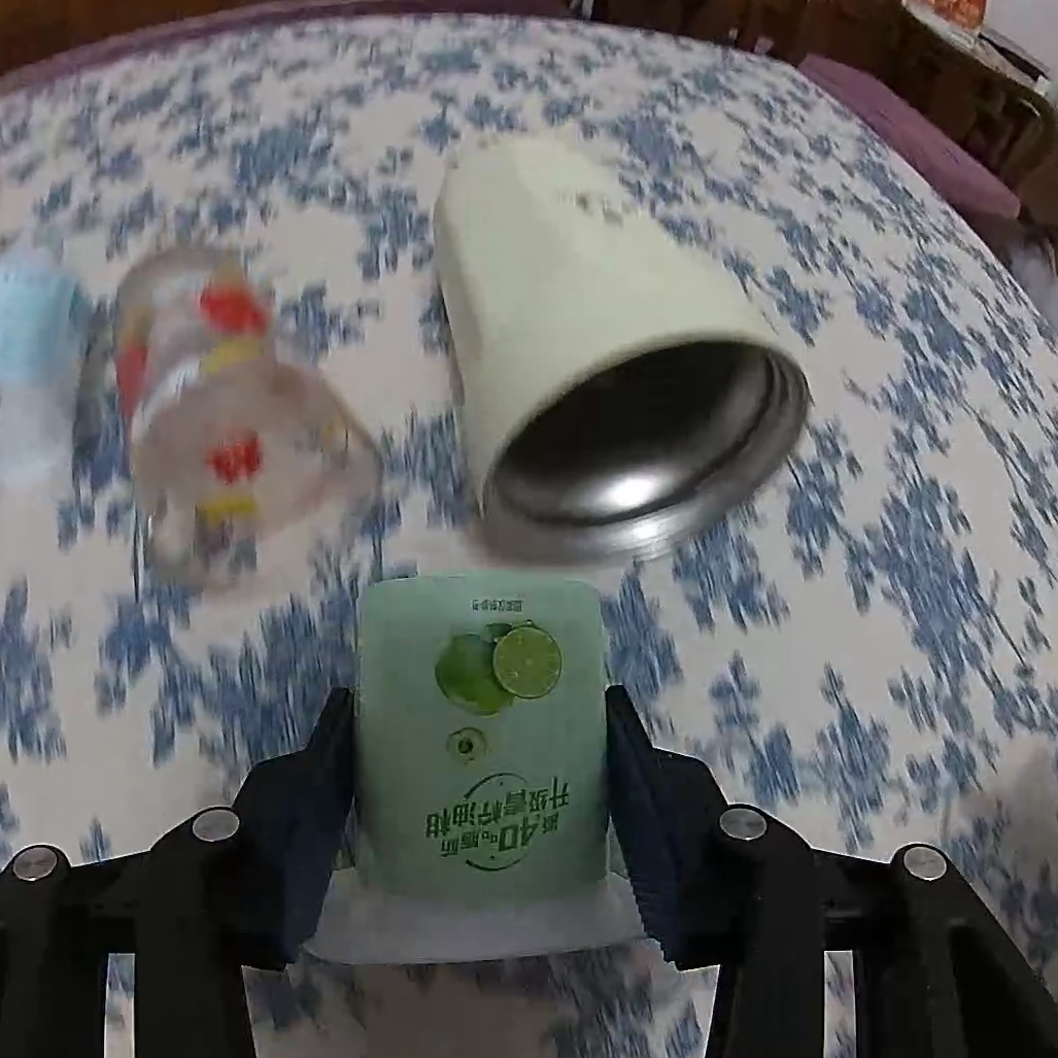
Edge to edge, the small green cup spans 4.1 cm.
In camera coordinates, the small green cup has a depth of 9.5 cm.
